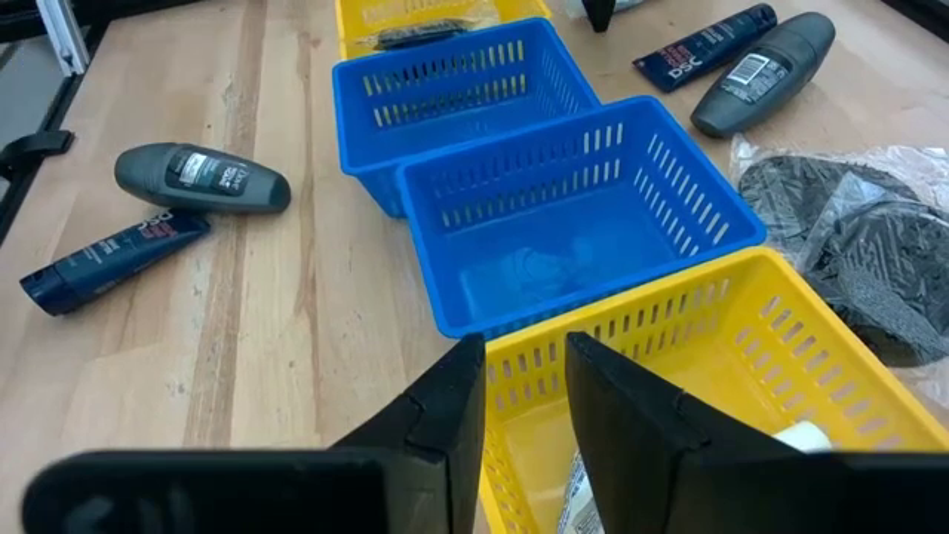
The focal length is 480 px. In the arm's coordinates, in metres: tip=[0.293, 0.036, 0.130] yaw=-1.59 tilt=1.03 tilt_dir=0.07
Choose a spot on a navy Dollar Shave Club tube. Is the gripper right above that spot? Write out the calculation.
Navy Dollar Shave Club tube: at (67, 284)
Going straight down, the gripper lands at: (544, 491)
Error right in the image ≈ -0.275 m
Error up in the image ≈ 0.118 m
Image right, in the arm's axes = (cos(yaw), sin(yaw)) = (cos(-1.59), sin(-1.59)) = (-0.019, -1.000)
Image up, in the arm's axes = (-sin(yaw), cos(yaw)) = (1.000, -0.019)
Move = error right · image right + error up · image up = -0.275 · (-0.019, -1.000) + 0.118 · (1.000, -0.019) = (0.123, 0.273) m
New position = tip + move = (0.293, 0.036) + (0.123, 0.273) = (0.416, 0.309) m
Distance to move = √(0.123² + 0.273²) = 0.299 m
Lined up (within 0.02 m)? 0.299 ≥ 0.02, so no
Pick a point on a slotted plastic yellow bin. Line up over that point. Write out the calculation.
Slotted plastic yellow bin: at (727, 327)
Going straight down, the gripper lands at: (544, 491)
Error right in the image ≈ 0.096 m
Error up in the image ≈ 0.069 m
Image right, in the arm's axes = (cos(yaw), sin(yaw)) = (cos(-1.59), sin(-1.59)) = (-0.019, -1.000)
Image up, in the arm's axes = (-sin(yaw), cos(yaw)) = (1.000, -0.019)
Move = error right · image right + error up · image up = 0.096 · (-0.019, -1.000) + 0.069 · (1.000, -0.019) = (0.067, -0.097) m
New position = tip + move = (0.293, 0.036) + (0.067, -0.097) = (0.360, -0.061) m
Distance to move = √(0.067² + (-0.097)²) = 0.118 m
Lined up before the move (within 0.02 m)? 0.118 ≥ 0.02, so no
